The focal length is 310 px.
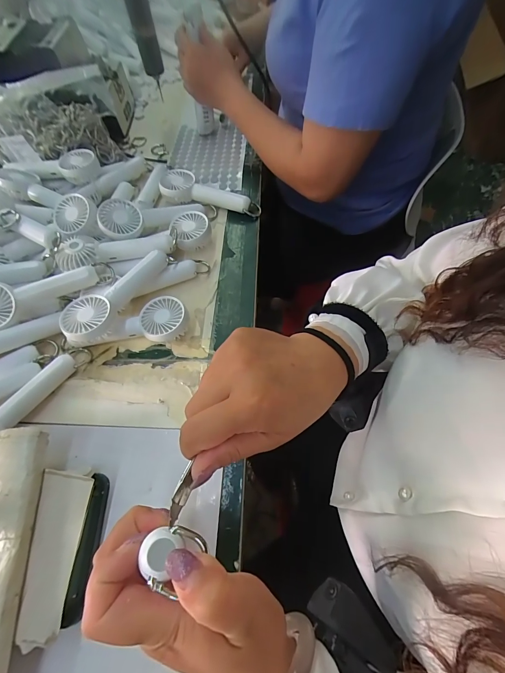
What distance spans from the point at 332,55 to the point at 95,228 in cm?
35.4

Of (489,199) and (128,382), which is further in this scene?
(489,199)

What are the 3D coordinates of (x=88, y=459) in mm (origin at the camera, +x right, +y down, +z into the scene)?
(-175, 131, 329)

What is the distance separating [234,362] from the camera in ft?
0.646

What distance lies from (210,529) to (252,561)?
0.220 metres

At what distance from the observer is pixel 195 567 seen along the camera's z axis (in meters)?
0.152

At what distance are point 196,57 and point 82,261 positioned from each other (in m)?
0.352

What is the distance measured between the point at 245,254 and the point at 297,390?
293 mm

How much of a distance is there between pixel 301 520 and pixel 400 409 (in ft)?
1.106

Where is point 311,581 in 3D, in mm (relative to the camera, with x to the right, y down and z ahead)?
(82, 344, 433)

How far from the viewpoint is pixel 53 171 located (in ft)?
1.567

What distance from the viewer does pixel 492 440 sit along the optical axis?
18.2 centimetres

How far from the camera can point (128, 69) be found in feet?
2.314

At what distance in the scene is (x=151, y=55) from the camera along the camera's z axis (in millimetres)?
501

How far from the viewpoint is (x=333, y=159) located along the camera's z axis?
0.420 meters

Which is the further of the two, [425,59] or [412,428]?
[425,59]

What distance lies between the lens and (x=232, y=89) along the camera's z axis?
1.542ft

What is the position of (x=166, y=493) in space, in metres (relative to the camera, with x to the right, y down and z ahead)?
(-0.085, 0.155, 0.306)

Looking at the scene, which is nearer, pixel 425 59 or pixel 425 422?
pixel 425 422

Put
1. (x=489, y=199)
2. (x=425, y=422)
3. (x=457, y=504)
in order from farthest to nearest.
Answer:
(x=489, y=199) > (x=425, y=422) > (x=457, y=504)

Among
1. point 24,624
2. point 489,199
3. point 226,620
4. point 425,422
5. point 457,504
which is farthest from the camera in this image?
point 489,199

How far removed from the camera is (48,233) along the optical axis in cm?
38.7

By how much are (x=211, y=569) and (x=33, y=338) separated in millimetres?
350
